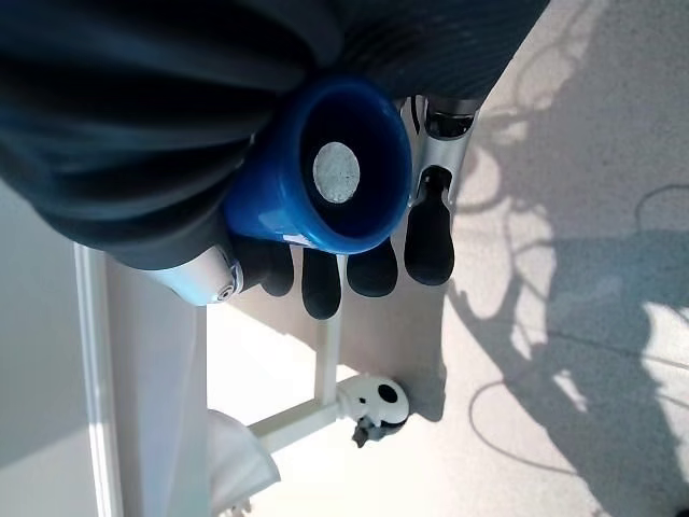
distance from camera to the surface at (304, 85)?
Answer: approximately 0.060 m
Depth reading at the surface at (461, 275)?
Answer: approximately 0.528 m
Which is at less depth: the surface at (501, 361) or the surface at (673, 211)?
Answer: the surface at (673, 211)
